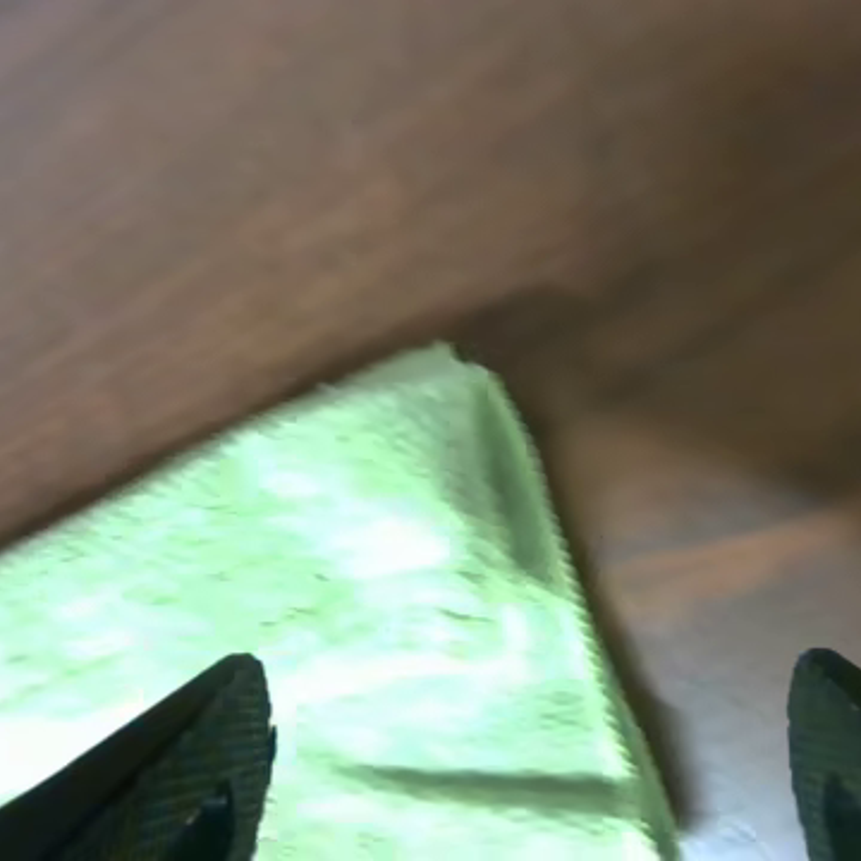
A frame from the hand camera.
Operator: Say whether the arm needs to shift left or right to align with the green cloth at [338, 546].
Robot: Left
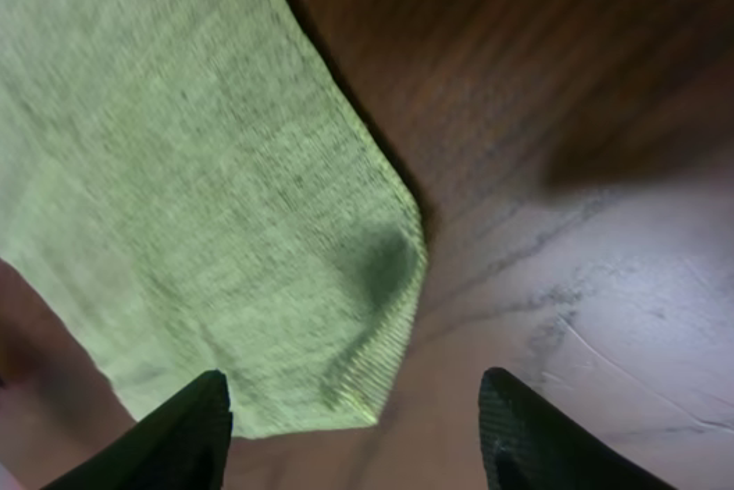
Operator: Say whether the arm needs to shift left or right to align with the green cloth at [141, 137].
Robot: Left
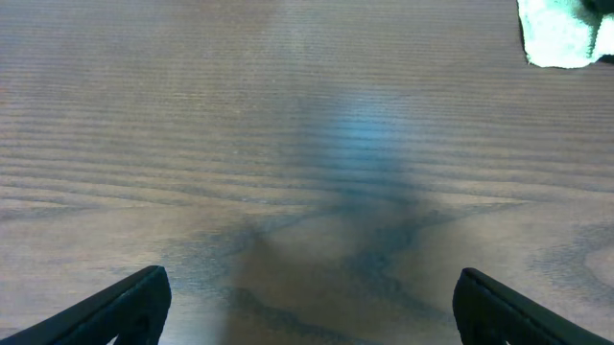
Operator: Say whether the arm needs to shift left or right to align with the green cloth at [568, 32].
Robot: Right
